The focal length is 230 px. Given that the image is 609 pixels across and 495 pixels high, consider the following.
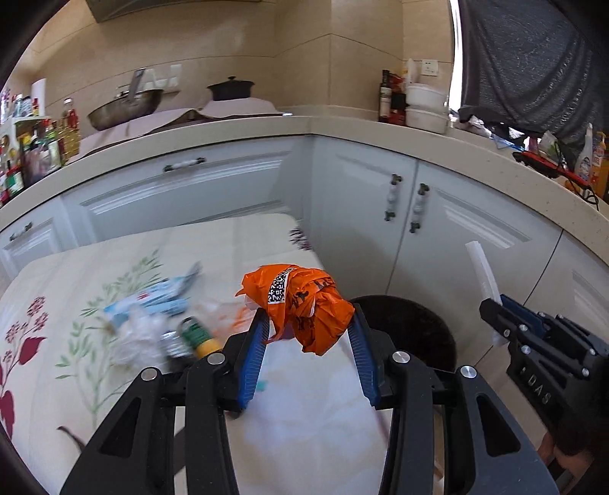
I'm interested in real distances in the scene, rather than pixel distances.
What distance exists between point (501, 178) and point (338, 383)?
39.1 cm

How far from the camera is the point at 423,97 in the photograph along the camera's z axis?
2.131 ft

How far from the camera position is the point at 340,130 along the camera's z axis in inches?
22.39

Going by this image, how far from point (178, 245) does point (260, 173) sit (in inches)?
16.60

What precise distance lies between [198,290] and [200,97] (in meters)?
1.06

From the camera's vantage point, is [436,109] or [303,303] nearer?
[303,303]

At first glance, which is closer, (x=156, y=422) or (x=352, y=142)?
(x=156, y=422)

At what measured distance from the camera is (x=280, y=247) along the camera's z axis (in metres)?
0.34

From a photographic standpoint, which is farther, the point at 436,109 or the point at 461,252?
the point at 436,109

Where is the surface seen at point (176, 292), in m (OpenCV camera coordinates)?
(-0.145, 0.041, 0.226)

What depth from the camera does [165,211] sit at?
56.0cm

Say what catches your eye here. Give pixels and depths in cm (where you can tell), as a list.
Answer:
- beige counter (304, 125): 65.2 cm
- crumpled orange plastic bag (304, 304): 9.5 cm
- small bottle (198, 334): 17.8 cm
- floral cloth (94, 304)

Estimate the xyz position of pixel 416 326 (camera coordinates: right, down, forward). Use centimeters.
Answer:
(24.8, 16.2, 47.7)

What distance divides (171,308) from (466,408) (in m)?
0.26

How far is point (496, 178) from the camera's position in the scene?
0.918ft

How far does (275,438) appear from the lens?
0.13 m

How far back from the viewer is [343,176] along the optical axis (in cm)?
65.6

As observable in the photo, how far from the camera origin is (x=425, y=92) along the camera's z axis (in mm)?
632
